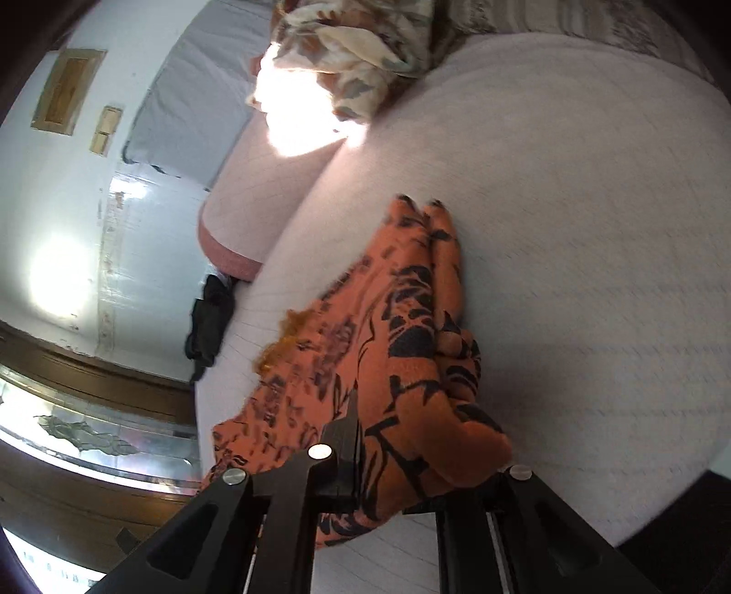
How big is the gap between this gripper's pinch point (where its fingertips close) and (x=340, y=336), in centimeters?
12.5

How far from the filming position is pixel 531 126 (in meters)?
0.173

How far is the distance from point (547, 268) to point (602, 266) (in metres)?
0.037

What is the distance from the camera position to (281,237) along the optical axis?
59.3cm

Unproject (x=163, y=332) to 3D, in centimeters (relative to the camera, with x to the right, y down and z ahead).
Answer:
(-97.4, 5.9, 107.0)

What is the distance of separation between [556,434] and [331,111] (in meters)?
0.575

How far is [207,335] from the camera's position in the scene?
0.688 metres

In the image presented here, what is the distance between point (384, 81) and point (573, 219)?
0.378 meters

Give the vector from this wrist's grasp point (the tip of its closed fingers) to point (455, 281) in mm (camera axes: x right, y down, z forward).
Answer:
(51, -60, 38)

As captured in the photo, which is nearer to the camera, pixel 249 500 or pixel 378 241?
pixel 249 500

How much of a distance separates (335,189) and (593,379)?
45.0cm

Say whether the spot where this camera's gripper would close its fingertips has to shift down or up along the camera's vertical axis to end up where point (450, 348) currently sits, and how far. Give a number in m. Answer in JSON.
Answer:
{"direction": "up", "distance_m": 0.024}

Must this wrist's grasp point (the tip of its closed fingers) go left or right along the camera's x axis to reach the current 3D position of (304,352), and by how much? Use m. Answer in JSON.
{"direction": "left", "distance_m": 0.075}

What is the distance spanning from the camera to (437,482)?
0.064m

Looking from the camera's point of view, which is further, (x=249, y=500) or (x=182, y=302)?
(x=182, y=302)

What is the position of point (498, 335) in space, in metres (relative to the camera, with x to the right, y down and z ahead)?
(0.081, 0.010, 0.166)

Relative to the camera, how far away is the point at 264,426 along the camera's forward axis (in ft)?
1.046

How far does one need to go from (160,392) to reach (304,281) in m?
1.199

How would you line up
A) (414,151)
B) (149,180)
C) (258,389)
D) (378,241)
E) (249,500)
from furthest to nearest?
(149,180)
(258,389)
(414,151)
(378,241)
(249,500)

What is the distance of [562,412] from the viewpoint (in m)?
0.121

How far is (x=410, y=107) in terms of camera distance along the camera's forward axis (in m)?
0.331

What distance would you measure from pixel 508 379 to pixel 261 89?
0.629 metres

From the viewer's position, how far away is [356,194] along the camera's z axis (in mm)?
373

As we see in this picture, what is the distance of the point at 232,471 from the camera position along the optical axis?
6.6cm

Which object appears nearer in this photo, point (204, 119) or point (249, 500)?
point (249, 500)

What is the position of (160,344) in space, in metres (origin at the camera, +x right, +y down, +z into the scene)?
(-1.035, 0.123, 1.103)

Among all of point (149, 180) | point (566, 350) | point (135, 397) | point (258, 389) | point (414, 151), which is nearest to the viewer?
point (566, 350)
